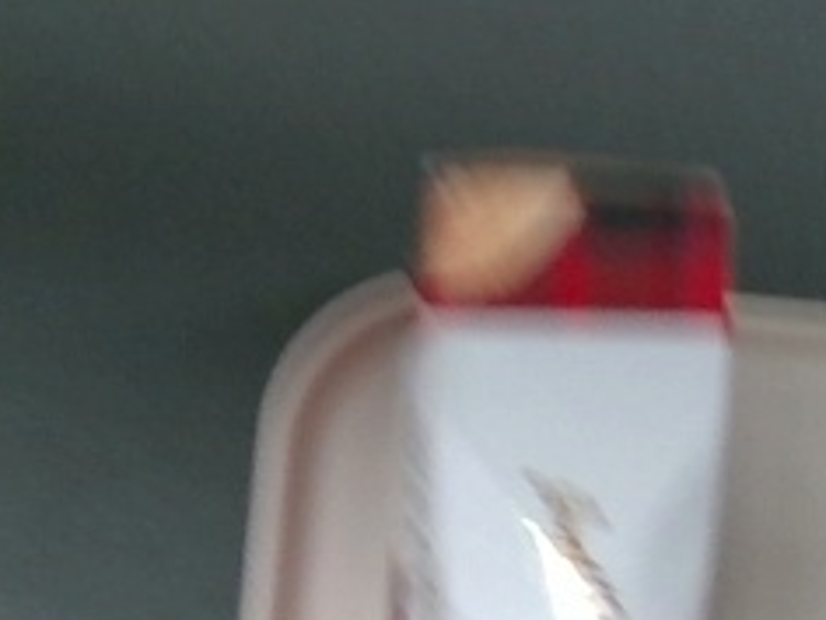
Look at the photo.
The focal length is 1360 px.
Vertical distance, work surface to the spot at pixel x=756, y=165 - 0.0 in
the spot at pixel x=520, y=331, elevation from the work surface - 4.0 in
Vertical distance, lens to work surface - 10.6 in
